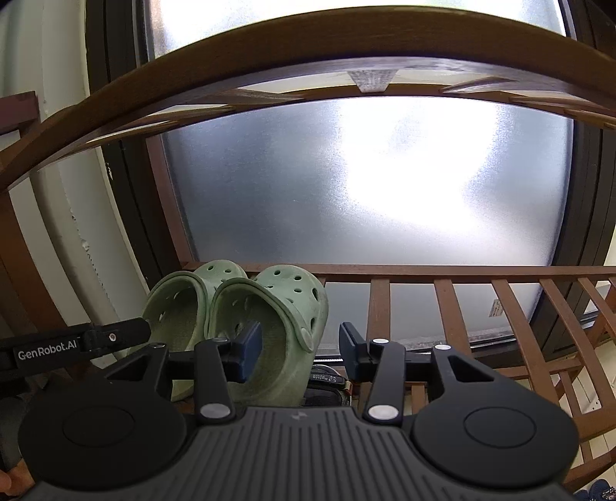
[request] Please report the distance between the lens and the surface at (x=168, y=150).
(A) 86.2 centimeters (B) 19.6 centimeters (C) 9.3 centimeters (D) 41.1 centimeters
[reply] D
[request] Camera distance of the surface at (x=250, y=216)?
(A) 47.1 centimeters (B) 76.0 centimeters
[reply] A
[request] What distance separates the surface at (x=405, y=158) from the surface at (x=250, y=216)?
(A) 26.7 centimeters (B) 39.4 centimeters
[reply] A
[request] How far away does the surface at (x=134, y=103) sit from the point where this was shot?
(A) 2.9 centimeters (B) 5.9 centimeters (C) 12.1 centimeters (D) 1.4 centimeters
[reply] B
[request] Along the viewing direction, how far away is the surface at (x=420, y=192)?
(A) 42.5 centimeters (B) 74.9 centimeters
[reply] A
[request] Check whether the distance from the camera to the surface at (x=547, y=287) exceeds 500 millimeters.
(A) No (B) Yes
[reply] A
